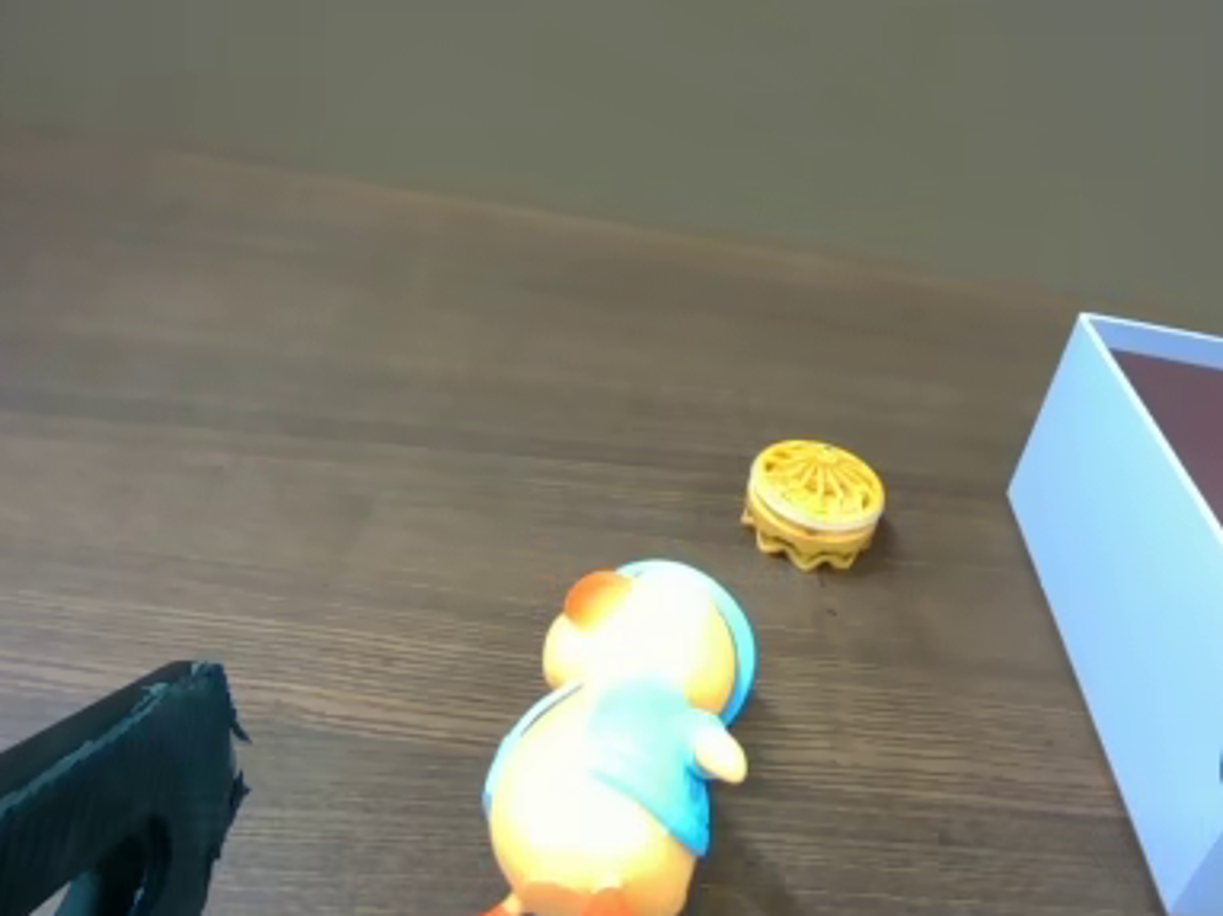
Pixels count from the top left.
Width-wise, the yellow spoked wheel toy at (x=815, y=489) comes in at 4.7 centimetres.
